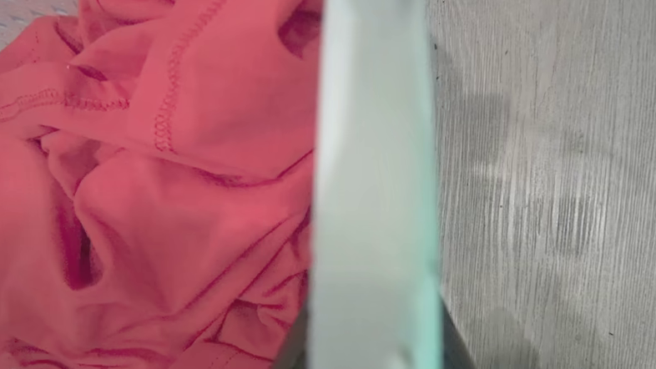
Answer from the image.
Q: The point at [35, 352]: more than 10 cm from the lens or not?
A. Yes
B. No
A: A. Yes
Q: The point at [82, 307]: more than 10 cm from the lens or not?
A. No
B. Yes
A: B. Yes
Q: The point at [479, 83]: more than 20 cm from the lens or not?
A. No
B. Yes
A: B. Yes
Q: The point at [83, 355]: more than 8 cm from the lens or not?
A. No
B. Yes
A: B. Yes
